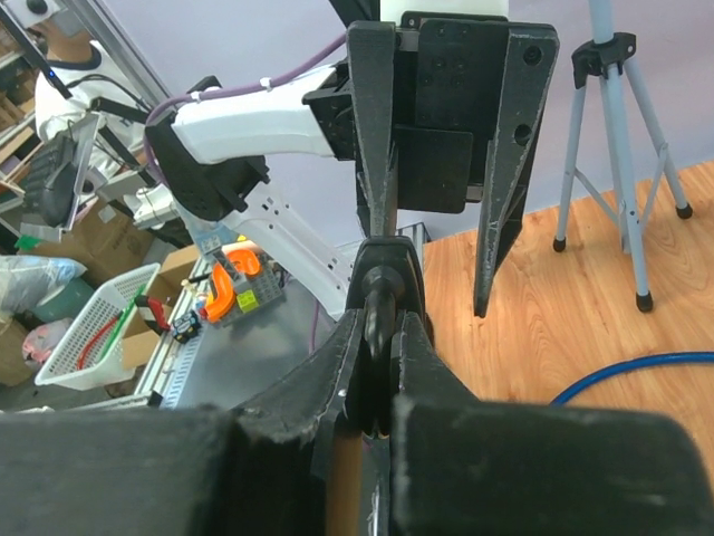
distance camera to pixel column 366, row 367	10.5 cm
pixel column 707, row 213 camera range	64.8 cm
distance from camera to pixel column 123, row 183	91.0 cm
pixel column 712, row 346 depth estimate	52.3 cm
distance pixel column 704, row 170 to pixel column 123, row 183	99.4 cm
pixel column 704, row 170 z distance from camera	70.3 cm
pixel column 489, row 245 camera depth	20.1 cm
